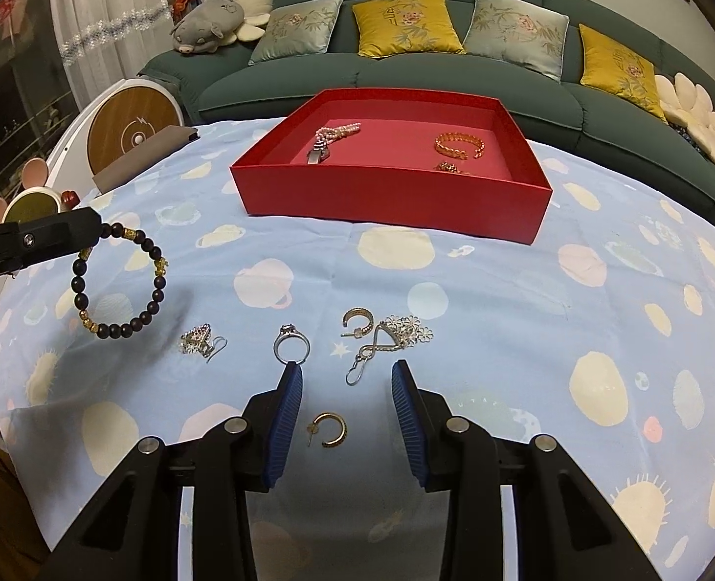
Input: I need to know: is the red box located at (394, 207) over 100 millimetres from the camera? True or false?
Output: true
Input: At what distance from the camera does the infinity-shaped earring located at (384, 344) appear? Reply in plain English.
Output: The scene depth at the infinity-shaped earring located at (384, 344) is 161 millimetres.
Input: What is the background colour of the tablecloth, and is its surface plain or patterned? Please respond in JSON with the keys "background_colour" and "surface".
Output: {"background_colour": "light blue", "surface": "patterned"}
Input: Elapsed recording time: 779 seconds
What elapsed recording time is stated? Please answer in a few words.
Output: 779 seconds
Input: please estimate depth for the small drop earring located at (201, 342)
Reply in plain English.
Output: The photo places the small drop earring located at (201, 342) at a depth of 169 millimetres.
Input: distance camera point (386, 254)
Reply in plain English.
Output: The z-distance from the camera to point (386, 254) is 202 millimetres.
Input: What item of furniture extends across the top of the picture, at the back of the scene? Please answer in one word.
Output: Sofa
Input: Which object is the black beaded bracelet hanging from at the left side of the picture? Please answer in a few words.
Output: A black gripper-like arm
